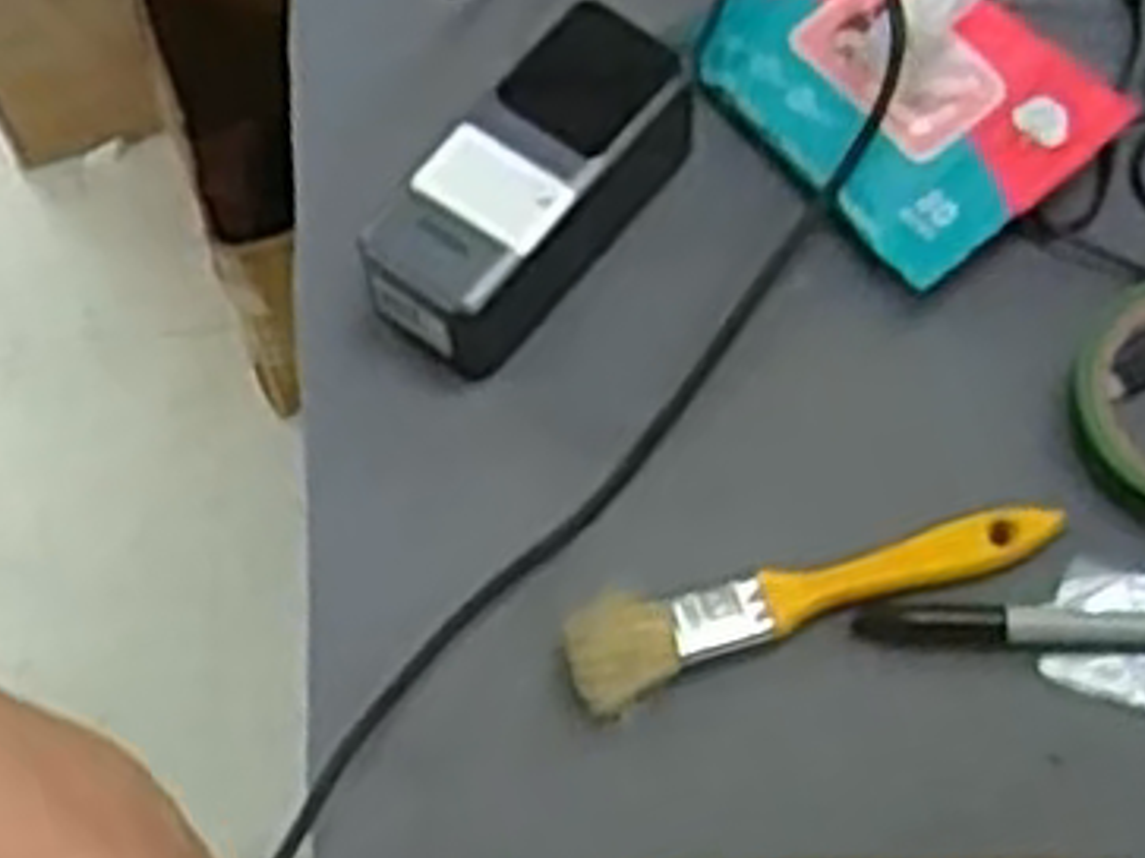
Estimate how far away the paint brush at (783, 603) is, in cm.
65.9
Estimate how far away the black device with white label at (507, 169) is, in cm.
69.2
